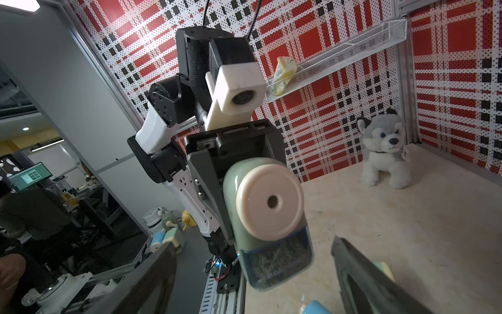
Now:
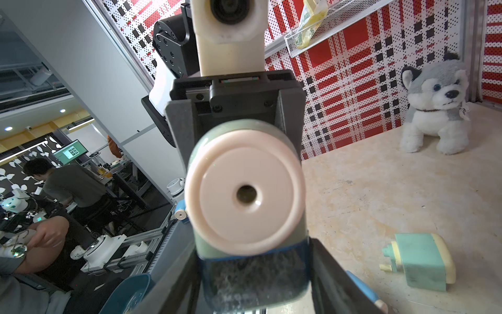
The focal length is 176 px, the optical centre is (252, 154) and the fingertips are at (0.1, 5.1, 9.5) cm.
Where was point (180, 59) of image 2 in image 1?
[172, 111]
